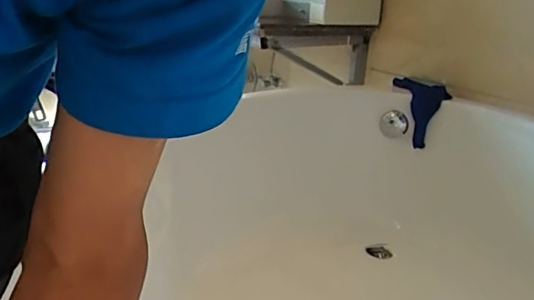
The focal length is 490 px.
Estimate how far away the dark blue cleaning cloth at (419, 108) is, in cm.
119.8
